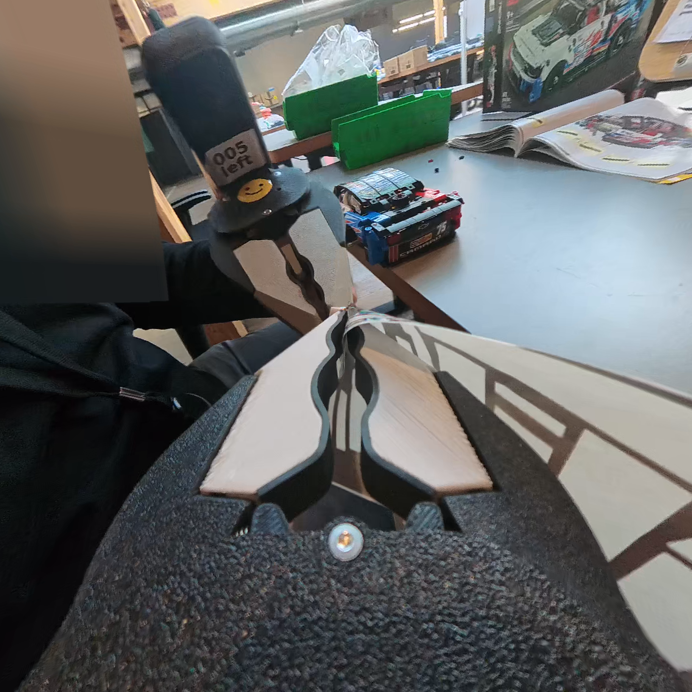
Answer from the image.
How far is pixel [652, 429] from where the picture was taken in centimeters? Approximately 6.7 cm.
camera to pixel [345, 649] distance pls
In centimeters, please. Approximately 4.0 cm.
Give me the depth of pixel [417, 79]. In centimeters, please. Approximately 303.1 cm.
distance from camera to pixel [473, 476] in centimeters? Approximately 6.6 cm.
What distance is pixel [462, 315] from the camera at in centimeters? Approximately 25.9 cm.
Please compute the straight-line distance between pixel [345, 649] and pixel [227, 654]. In centimeters, please. Approximately 1.6 cm.
Which one is farther, camera-wise: pixel [399, 76] or pixel [227, 654]? Pixel [399, 76].
Based on this photo, what's the distance between pixel [462, 315] and pixel [399, 76] in centimeters? Approximately 382.4 cm.
